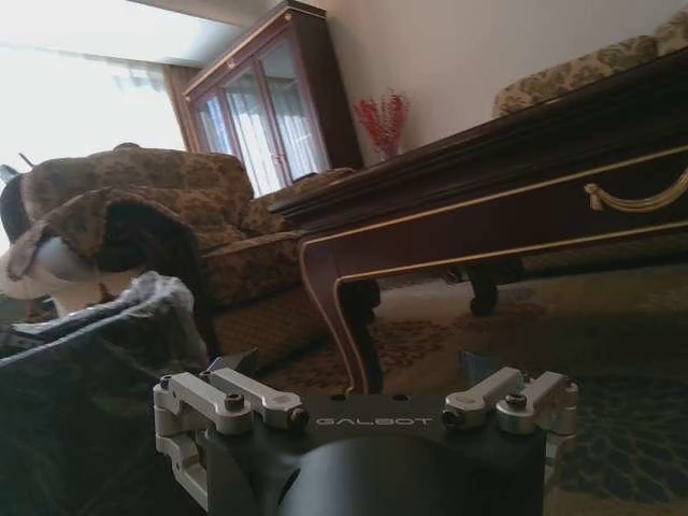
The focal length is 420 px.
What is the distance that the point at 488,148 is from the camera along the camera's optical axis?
0.627 metres

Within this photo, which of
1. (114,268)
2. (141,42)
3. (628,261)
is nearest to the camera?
(114,268)

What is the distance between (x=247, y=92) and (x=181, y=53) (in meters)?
0.906

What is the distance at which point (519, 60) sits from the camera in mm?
2453

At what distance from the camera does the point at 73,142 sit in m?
3.330

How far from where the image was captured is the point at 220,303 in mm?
1266

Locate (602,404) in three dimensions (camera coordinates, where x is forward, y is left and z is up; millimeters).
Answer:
(733, -464, -253)

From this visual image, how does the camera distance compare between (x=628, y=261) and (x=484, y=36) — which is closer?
(x=628, y=261)

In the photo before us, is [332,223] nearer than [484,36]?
Yes

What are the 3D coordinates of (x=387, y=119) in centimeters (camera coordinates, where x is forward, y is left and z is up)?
(299.1, -34.5, 100.6)

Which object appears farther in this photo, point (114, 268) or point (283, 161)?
point (283, 161)

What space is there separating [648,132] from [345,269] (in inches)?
22.00

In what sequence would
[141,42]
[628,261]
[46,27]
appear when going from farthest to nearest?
[141,42], [46,27], [628,261]

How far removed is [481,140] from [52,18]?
11.500ft

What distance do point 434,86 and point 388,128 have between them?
0.408 meters

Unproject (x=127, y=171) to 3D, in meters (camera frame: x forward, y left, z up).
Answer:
(1.724, 0.873, 0.370)

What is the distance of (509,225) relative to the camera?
65.3 cm

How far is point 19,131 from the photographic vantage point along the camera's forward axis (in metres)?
3.091

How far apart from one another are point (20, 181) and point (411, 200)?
63.58 inches

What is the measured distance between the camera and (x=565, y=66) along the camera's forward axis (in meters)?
2.086

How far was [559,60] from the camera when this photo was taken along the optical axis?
2.319 m

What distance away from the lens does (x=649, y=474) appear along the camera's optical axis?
54.7cm

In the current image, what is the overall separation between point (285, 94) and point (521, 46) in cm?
166.2
